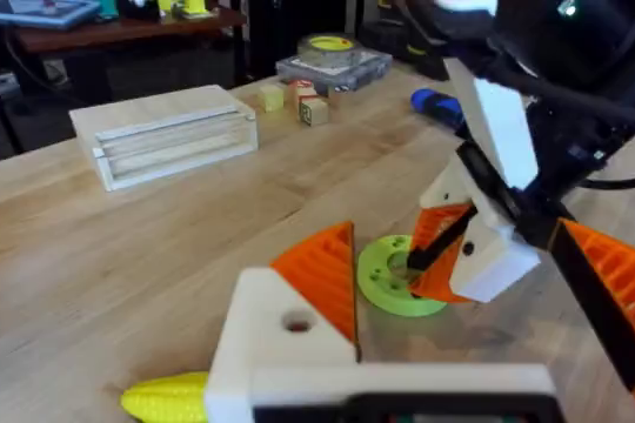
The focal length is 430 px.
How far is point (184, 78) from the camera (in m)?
2.915
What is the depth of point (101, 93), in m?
1.388
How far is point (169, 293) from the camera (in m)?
0.362
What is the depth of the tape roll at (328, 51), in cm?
76.0
